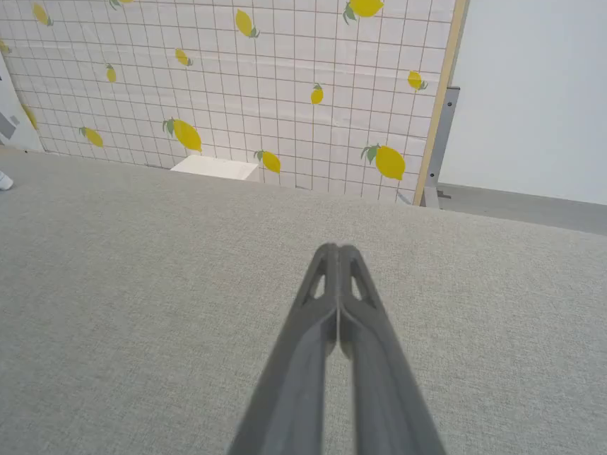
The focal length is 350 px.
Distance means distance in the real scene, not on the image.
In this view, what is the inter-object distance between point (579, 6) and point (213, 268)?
0.989 meters

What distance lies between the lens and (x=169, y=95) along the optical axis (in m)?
0.970

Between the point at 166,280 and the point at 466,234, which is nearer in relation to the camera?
the point at 166,280

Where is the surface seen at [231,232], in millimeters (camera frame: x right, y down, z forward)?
(-74, 6, 369)

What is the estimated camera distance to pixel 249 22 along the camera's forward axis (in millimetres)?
804

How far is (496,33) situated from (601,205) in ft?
1.969

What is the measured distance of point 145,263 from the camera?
0.324 meters

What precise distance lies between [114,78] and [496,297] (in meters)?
1.092

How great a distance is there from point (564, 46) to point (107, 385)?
3.545ft

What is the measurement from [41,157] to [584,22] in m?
1.136

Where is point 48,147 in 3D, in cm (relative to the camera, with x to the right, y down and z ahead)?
(-87.1, -27.5, 122.0)

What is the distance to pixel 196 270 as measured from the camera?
31.8cm

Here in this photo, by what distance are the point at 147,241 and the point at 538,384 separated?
350 millimetres

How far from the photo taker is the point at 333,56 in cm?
79.5

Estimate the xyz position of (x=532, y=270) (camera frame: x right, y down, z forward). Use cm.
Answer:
(22.5, 4.3, 32.8)

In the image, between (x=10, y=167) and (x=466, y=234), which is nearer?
(x=466, y=234)

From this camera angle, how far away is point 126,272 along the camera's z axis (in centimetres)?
31.6

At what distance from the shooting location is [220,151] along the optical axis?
103.1 cm

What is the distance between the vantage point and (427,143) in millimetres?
842

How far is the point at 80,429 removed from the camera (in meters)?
0.212

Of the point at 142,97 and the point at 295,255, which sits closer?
the point at 295,255

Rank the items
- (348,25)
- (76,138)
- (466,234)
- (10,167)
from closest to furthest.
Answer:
(466,234)
(10,167)
(348,25)
(76,138)

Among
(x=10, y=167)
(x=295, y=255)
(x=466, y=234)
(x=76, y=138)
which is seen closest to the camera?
(x=295, y=255)
